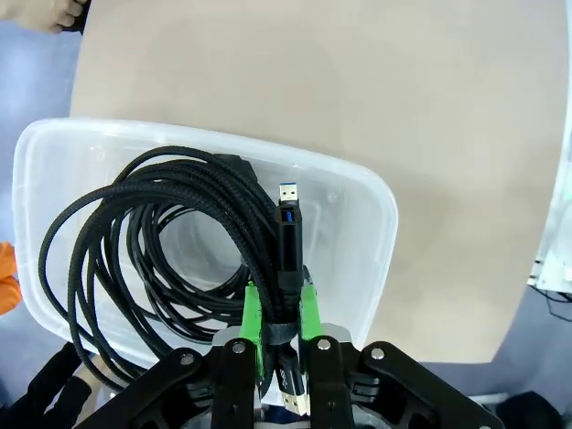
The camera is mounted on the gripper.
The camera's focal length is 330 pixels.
- Is the point at <431, 220> farther from the camera than the point at <512, 387>?
= no
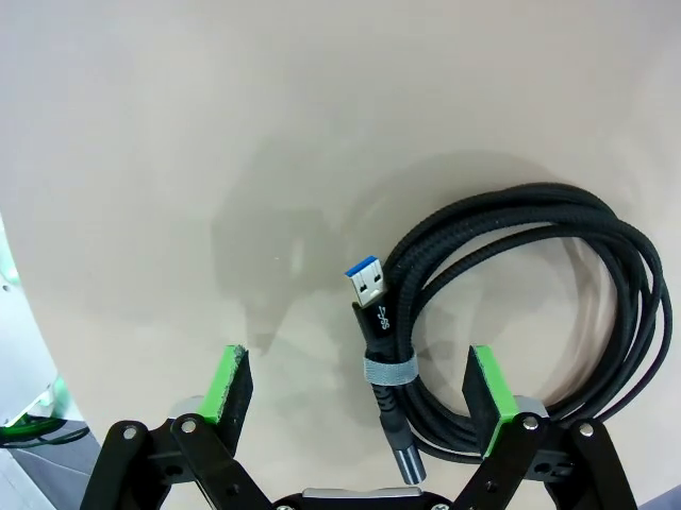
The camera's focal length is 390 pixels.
- Is the point at <451, 394> farther from the camera than the point at <348, 53>?
= yes
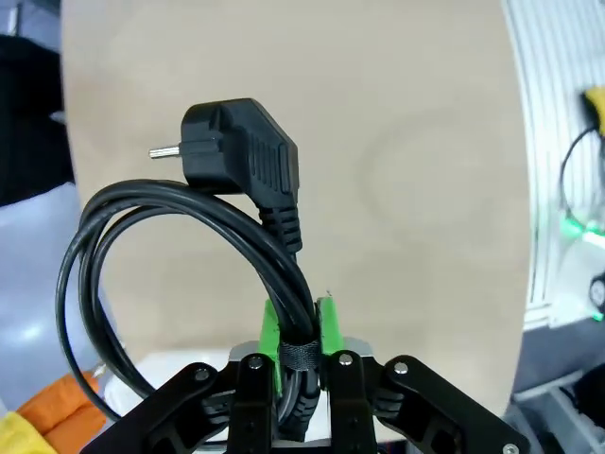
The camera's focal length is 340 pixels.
- Is the dark strap @ <300, 356> farther from the camera than the point at <406, 255>?
= no
